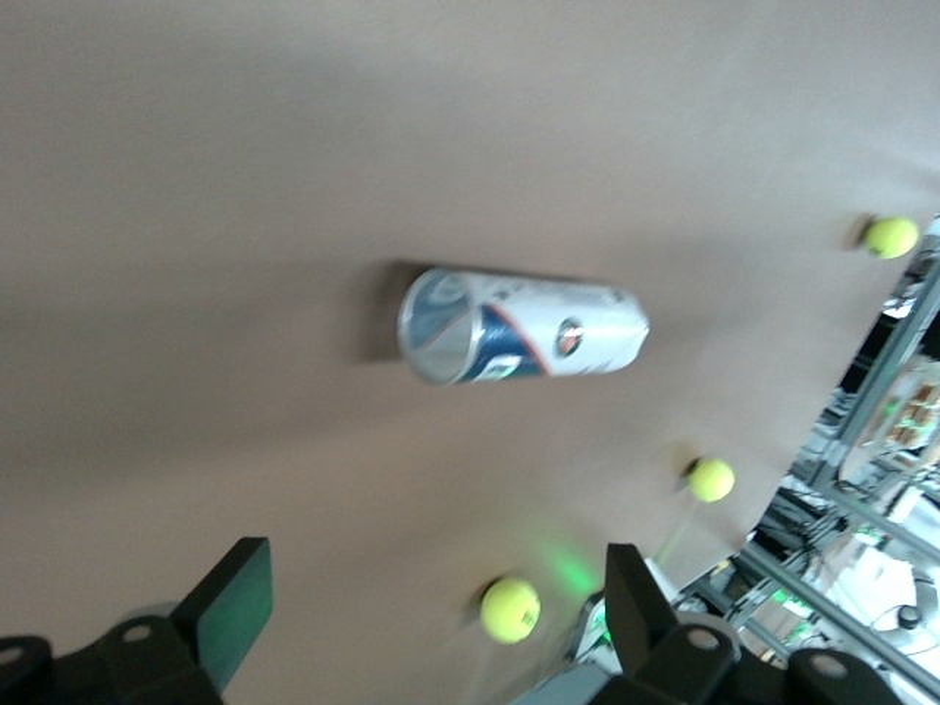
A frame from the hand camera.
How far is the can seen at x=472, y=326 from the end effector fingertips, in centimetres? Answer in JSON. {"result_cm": 19.9}
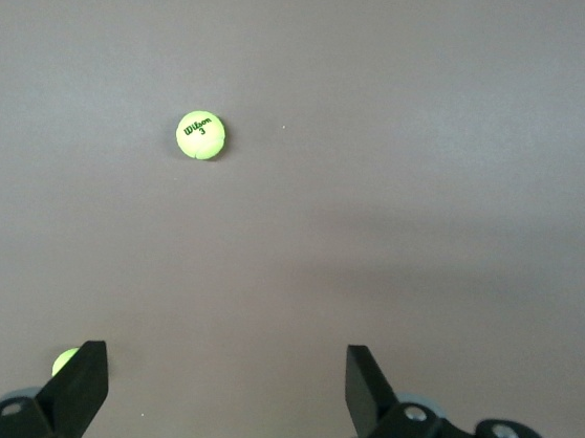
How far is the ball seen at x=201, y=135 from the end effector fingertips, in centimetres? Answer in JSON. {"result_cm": 42.8}
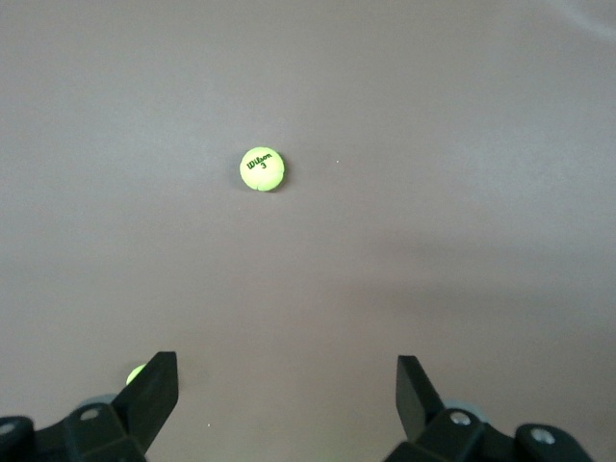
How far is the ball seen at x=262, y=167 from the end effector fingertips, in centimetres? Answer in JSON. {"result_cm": 43.3}
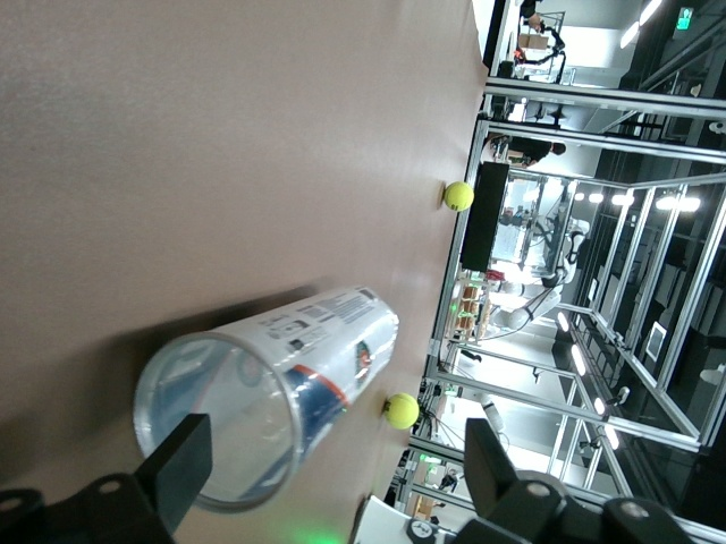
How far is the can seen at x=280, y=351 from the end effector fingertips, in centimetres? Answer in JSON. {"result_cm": 4.7}
